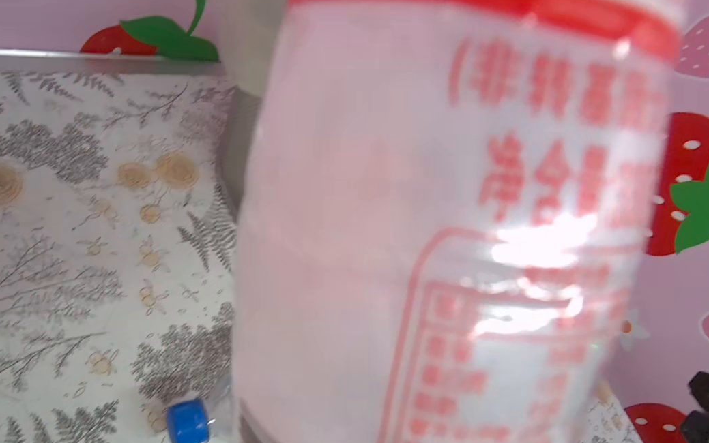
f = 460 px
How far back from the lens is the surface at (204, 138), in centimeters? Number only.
48.2
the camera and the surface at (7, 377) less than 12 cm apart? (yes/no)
no
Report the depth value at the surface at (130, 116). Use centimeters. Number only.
45.5
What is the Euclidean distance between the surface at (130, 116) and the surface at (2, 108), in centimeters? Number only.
9.9
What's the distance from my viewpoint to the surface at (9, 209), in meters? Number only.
0.360
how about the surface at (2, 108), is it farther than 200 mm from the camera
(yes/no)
yes
